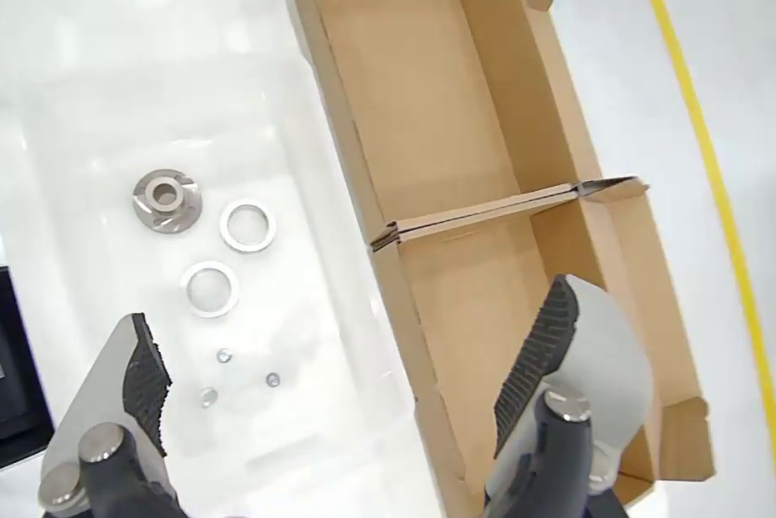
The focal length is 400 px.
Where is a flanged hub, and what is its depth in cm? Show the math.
Position in the image: (167, 201)
Edge pixels: (167, 169), (167, 233)
Span in pixels = 233 - 169 = 64 px
Real span ~ 5.4 cm
Depth = focal length * real span / span in pixels = 400 * 5.4 / 64 = 33.8 cm
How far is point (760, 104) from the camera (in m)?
1.736
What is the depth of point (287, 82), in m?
0.394
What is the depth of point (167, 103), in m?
0.360
